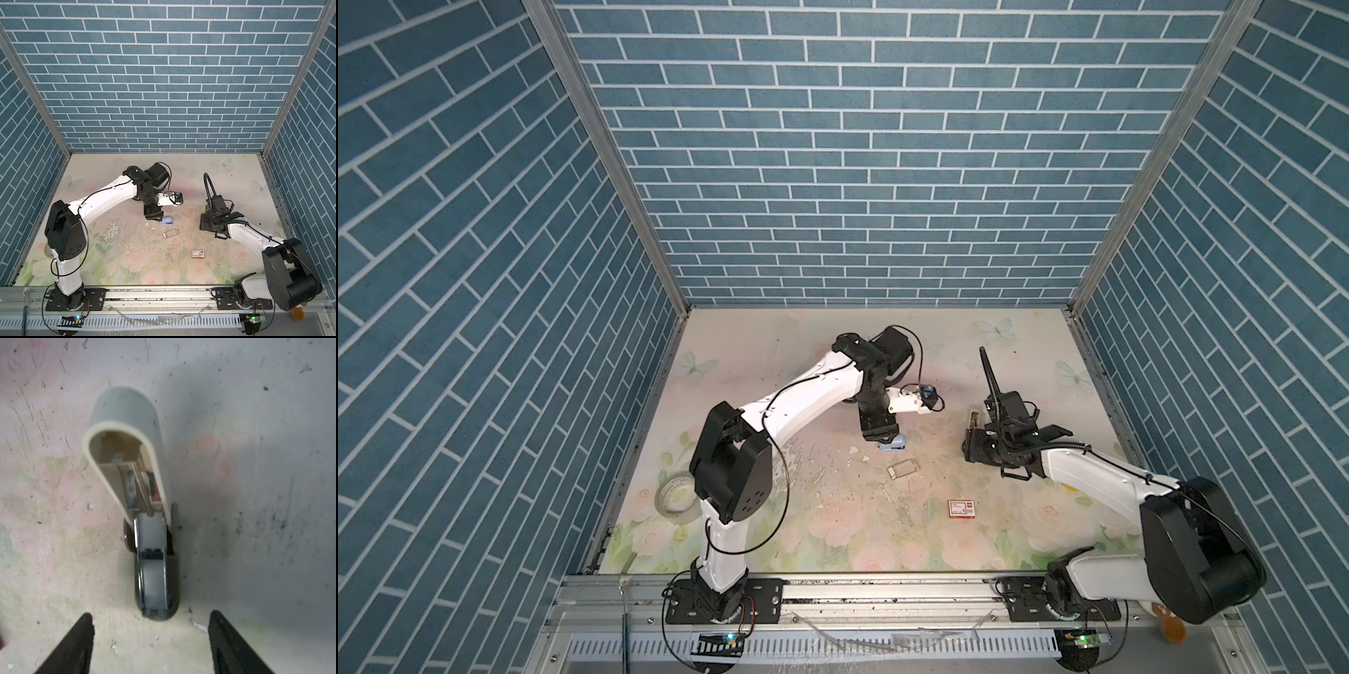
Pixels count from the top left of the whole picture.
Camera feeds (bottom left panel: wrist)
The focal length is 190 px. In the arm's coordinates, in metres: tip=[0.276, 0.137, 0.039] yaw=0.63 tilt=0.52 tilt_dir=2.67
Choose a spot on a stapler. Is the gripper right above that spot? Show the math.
Stapler: pixel (151, 565)
Spot straight below the gripper: (151, 610)
Offset right in the picture ≈ 0.000 m
Offset up in the picture ≈ 0.024 m
Picture right, in the arm's axes = (cos(yaw), sin(yaw)) = (cos(0.63), sin(0.63)) = (0.808, 0.589)
Picture up, in the arm's axes = (-sin(yaw), cos(yaw)) = (-0.589, 0.808)
Move = offset right × picture right + offset up × picture up = 0.000 × (0.808, 0.589) + 0.024 × (-0.589, 0.808) = (-0.014, 0.019) m
Goal = tip + move = (0.276, 0.137) + (-0.014, 0.019) = (0.262, 0.156) m
Distance to move = √((-0.014)² + 0.019²) = 0.024 m
Lined up (within 0.02 m)? 0.024 ≥ 0.02, so no
